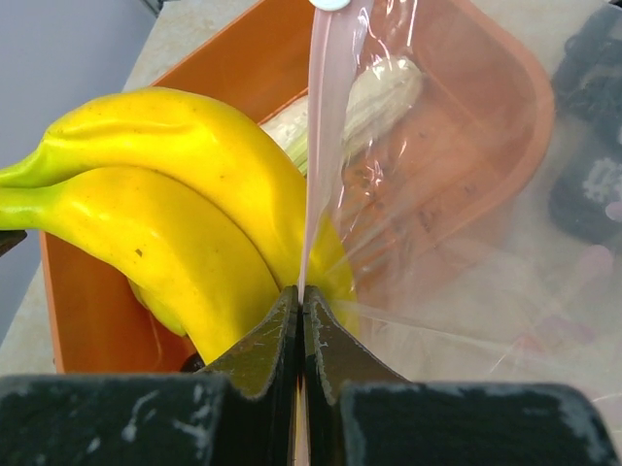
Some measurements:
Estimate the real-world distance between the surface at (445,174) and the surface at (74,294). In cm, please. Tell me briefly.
The straight-line distance between the surface at (445,174) and the surface at (74,294) is 33.6 cm.
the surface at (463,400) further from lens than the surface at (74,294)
no
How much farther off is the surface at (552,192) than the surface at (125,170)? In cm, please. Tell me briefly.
Relative to the surface at (125,170), the surface at (552,192) is further back by 21.3 cm.
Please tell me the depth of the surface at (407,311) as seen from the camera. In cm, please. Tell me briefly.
Relative to the camera, the surface at (407,311) sits at a depth of 34.6 cm.
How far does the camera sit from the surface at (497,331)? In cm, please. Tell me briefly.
The surface at (497,331) has a depth from the camera of 34.4 cm.
